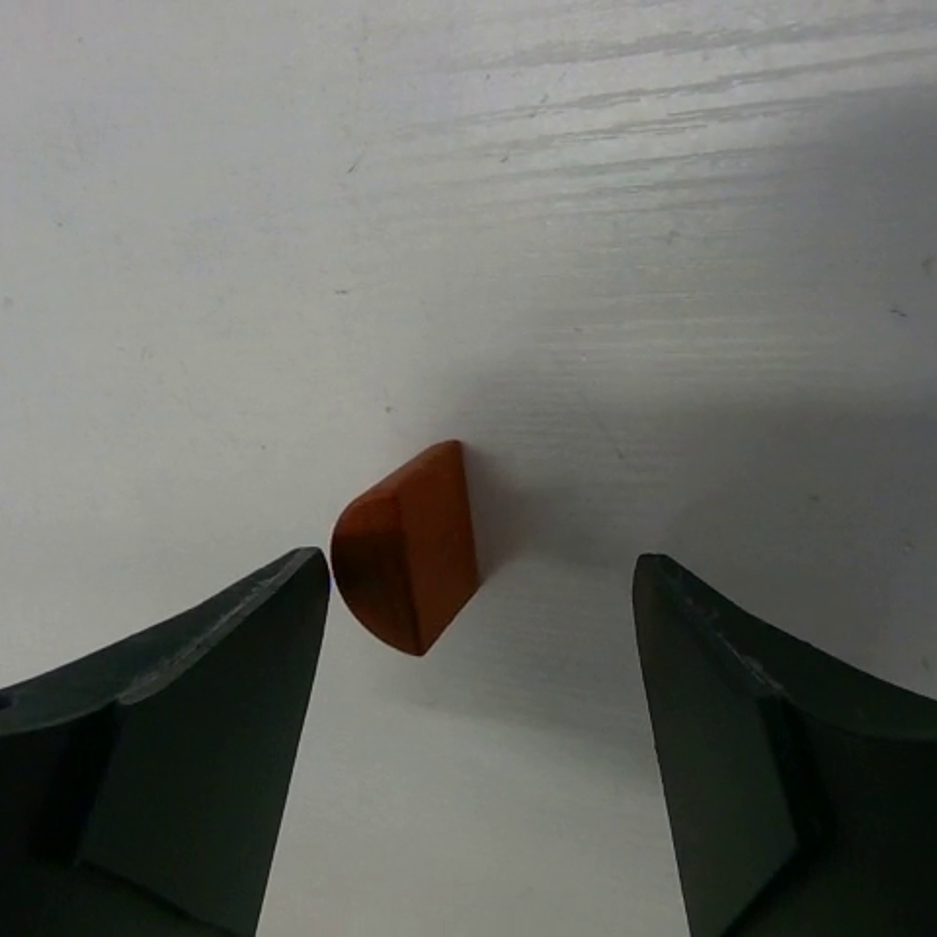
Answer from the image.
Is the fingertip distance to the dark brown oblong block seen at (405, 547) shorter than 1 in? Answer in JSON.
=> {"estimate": true}
